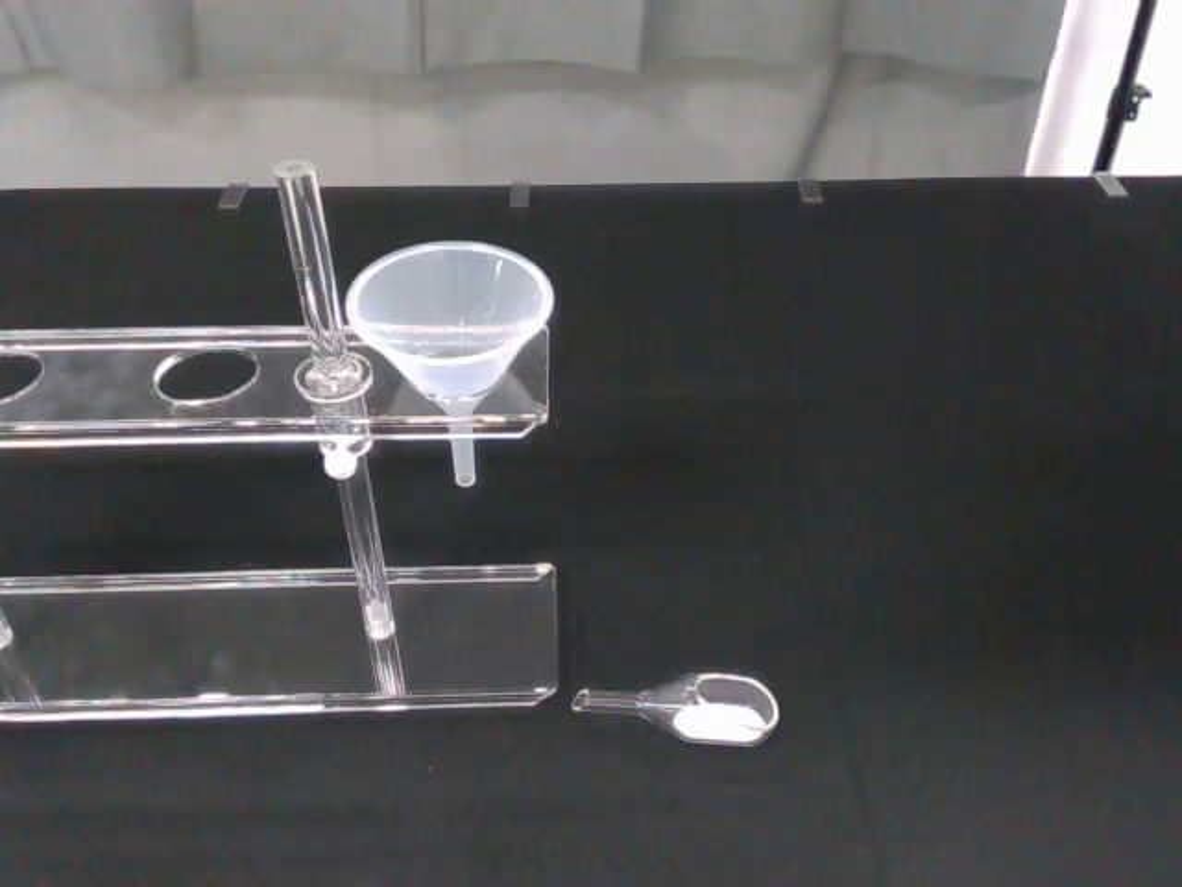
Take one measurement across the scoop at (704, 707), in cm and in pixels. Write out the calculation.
Physical span ≈ 10.7 cm
Opposite edges: (575, 700), (778, 712)
Span in the image = sqrt((778 - 575)^2 + (712 - 700)^2) = 203 px
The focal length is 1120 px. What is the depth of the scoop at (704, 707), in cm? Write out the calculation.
Distance = focal length * physical span / span in the image = 1120 * 10.7 / 203 = 59.0 cm
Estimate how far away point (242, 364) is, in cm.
53.6
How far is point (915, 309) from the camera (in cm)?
89.7
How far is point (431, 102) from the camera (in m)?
1.241
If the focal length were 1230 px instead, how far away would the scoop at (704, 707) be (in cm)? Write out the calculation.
Distance = focal length * physical span / span in the image = 1230 * 10.7 / 203 = 64.8 cm
